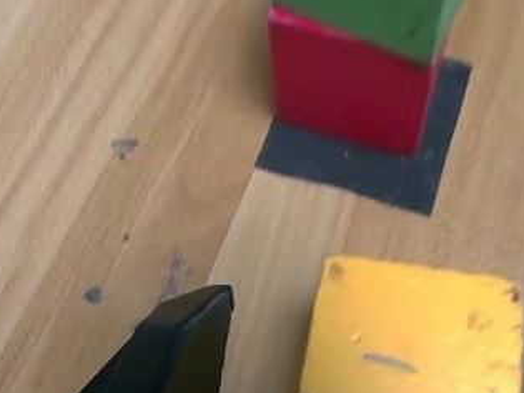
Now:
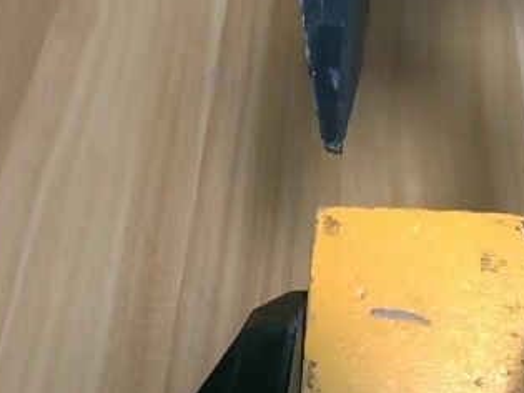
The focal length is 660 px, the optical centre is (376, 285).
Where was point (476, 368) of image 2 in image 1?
moved
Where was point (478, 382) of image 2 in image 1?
moved
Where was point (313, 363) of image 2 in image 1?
moved
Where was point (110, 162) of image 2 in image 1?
out of view
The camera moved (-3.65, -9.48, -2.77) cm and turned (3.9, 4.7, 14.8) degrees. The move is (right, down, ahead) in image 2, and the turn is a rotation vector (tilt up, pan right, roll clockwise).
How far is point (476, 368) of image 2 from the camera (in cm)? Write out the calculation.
Match in image 1: it moved, so can't triangulate
Depth by eye ~ 10.5 cm
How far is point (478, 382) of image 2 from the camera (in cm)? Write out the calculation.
Match in image 1: it moved, so can't triangulate
Depth by eye ~ 10.4 cm
